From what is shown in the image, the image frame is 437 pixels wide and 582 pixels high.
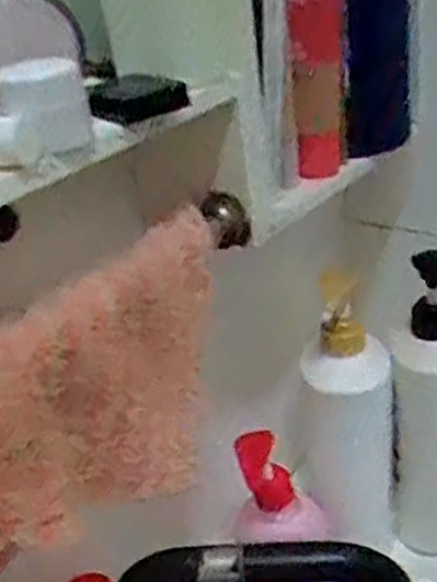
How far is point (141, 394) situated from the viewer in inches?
15.91

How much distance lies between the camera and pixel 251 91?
431 mm

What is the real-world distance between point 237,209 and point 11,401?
174 millimetres

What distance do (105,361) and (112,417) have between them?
0.03 metres

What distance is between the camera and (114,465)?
0.40m

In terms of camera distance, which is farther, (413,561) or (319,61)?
(413,561)

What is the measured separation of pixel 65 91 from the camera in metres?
0.33

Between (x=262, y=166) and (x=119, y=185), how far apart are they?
84 mm

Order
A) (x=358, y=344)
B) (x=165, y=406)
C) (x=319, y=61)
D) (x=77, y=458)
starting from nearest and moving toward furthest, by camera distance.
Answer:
(x=77, y=458) < (x=165, y=406) < (x=319, y=61) < (x=358, y=344)

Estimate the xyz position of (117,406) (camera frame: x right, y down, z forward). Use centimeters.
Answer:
(-5.1, 5.8, 38.8)

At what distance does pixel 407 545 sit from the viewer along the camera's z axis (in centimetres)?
68.3

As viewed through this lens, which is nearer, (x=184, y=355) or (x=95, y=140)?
(x=95, y=140)

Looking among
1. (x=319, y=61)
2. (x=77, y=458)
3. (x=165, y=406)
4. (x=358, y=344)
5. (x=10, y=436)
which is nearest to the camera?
(x=10, y=436)

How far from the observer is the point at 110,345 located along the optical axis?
0.38 meters

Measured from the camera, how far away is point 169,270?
0.40 m

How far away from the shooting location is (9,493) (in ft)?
1.10

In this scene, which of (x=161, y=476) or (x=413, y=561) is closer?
(x=161, y=476)

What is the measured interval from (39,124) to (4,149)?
26 mm

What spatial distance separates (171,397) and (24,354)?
0.11m

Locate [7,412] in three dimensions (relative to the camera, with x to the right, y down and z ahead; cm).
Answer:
(-9.0, 5.2, 33.1)

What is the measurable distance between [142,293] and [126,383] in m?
0.05

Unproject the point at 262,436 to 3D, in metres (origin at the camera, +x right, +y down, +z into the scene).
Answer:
(0.032, 0.108, 0.565)

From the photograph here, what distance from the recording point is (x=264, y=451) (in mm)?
568
